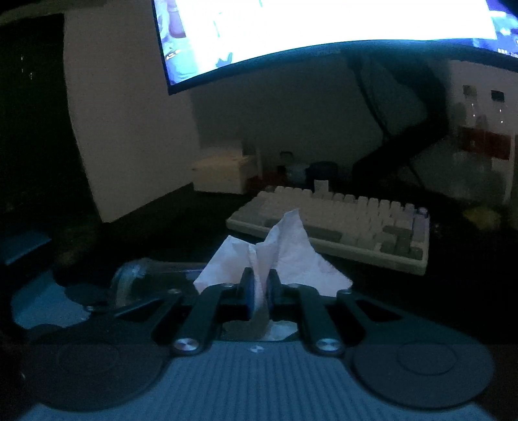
pixel of the bright monitor - 323,25
gripper opening for the pale box - 8 centimetres
pixel of the keyboard - 340,226
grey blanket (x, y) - No grey blanket in this image
